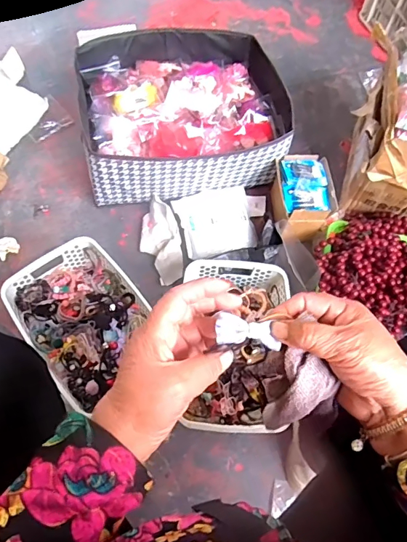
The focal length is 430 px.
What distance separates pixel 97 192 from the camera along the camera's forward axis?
0.880m

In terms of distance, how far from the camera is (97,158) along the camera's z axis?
790 mm

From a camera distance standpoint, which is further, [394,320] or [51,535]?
[394,320]

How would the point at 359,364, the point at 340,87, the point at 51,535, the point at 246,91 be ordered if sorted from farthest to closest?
the point at 340,87 > the point at 246,91 > the point at 359,364 > the point at 51,535

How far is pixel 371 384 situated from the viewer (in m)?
0.303

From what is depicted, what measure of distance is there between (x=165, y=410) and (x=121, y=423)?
0.100 ft

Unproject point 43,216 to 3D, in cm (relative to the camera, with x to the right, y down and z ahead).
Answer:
(-35.2, -12.1, 94.0)

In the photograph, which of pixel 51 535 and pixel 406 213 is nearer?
pixel 51 535

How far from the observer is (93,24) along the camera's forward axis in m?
1.262

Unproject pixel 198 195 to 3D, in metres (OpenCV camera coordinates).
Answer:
(-0.012, -0.167, 0.938)

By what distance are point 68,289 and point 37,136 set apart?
460 millimetres

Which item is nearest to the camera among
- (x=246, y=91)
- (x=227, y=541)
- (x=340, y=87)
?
(x=227, y=541)

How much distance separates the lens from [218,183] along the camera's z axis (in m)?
0.924

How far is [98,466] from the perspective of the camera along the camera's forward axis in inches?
10.56

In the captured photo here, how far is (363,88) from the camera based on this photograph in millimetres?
1178

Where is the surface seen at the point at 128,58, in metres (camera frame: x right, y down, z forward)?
(-0.170, -0.481, 0.967)

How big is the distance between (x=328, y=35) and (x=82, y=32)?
0.722 meters

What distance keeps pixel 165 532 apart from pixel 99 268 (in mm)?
555

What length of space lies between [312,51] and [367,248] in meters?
0.729

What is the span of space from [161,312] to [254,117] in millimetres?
732

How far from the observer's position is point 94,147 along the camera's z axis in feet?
2.773

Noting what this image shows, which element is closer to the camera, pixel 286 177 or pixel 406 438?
pixel 406 438

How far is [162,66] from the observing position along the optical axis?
96.4 cm
